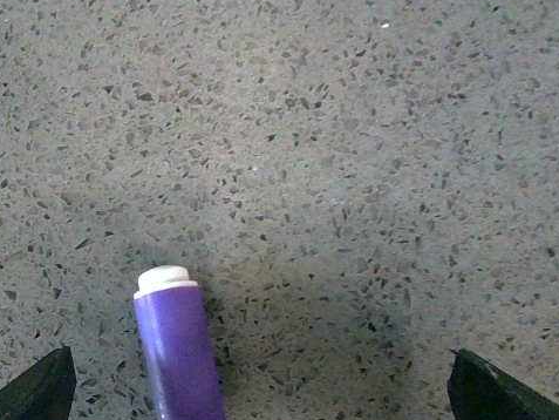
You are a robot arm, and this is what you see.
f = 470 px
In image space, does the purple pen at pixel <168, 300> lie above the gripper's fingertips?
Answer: Yes
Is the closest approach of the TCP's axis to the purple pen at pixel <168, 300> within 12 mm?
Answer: No
